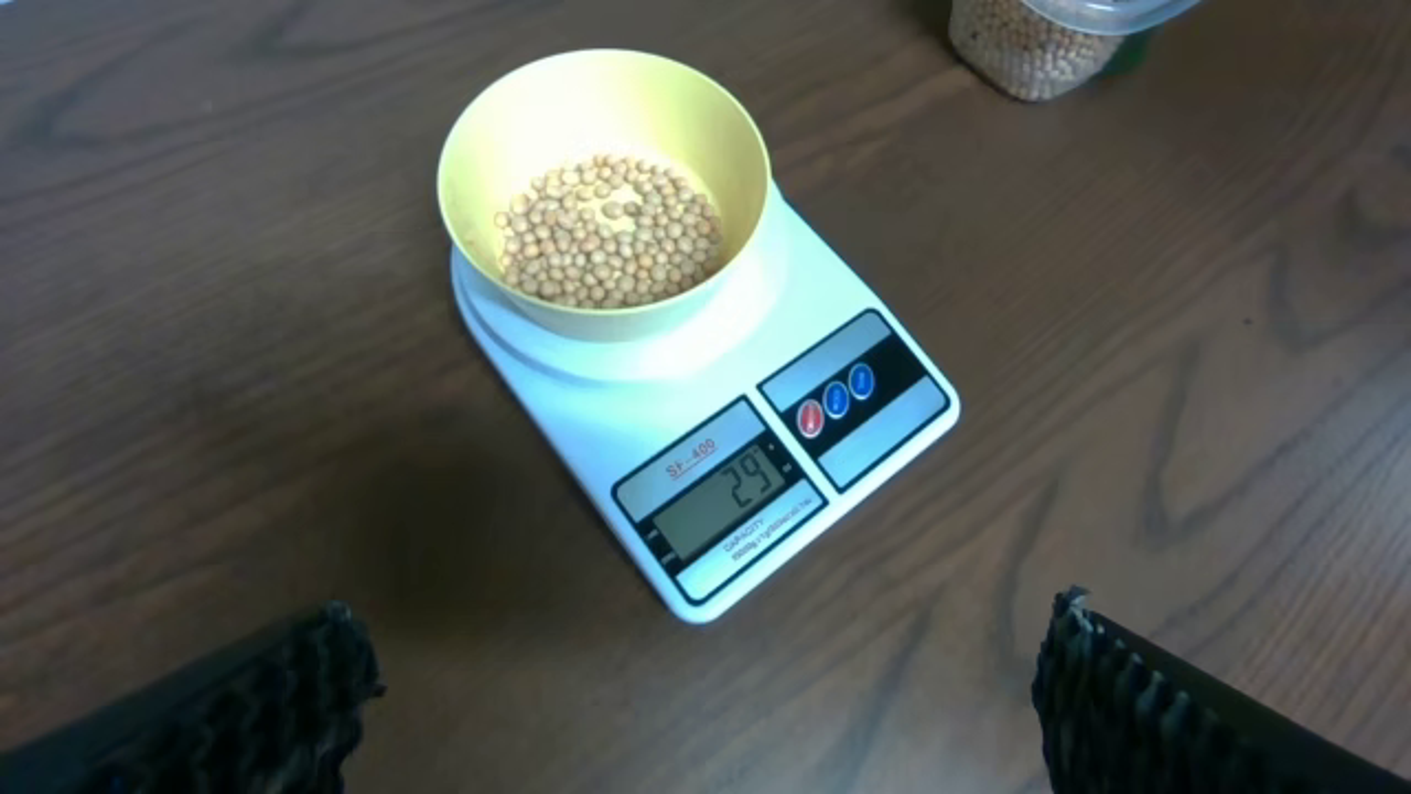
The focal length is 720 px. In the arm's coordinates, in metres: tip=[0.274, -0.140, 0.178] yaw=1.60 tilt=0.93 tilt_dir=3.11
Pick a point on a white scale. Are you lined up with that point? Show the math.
White scale: at (728, 426)
Going straight down, the gripper lands at: (671, 719)
Gap right in the picture ≈ 0.019 m
Gap up in the picture ≈ 0.105 m
Picture right, in the arm's axes = (cos(yaw), sin(yaw)) = (cos(1.60), sin(1.60)) = (-0.029, 1.000)
Picture up, in the arm's axes = (-sin(yaw), cos(yaw)) = (-1.000, -0.029)
Move = gap right · picture right + gap up · picture up = 0.019 · (-0.029, 1.000) + 0.105 · (-1.000, -0.029) = (-0.106, 0.016) m
Target = tip + move = (0.274, -0.140) + (-0.106, 0.016) = (0.168, -0.124) m
Distance to move = √((-0.106)² + 0.016²) = 0.107 m
Lined up (within 0.02 m)? 0.107 ≥ 0.02, so no
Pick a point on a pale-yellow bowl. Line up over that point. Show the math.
Pale-yellow bowl: at (589, 102)
Going straight down, the gripper lands at: (671, 719)
Gap right in the picture ≈ -0.041 m
Gap up in the picture ≈ 0.225 m
Picture right, in the arm's axes = (cos(yaw), sin(yaw)) = (cos(1.60), sin(1.60)) = (-0.029, 1.000)
Picture up, in the arm's axes = (-sin(yaw), cos(yaw)) = (-1.000, -0.029)
Move = gap right · picture right + gap up · picture up = -0.041 · (-0.029, 1.000) + 0.225 · (-1.000, -0.029) = (-0.224, -0.048) m
Target = tip + move = (0.274, -0.140) + (-0.224, -0.048) = (0.050, -0.188) m
Distance to move = √((-0.224)² + (-0.048)²) = 0.229 m
Already lined up (within 0.02 m)? 0.229 ≥ 0.02, so no
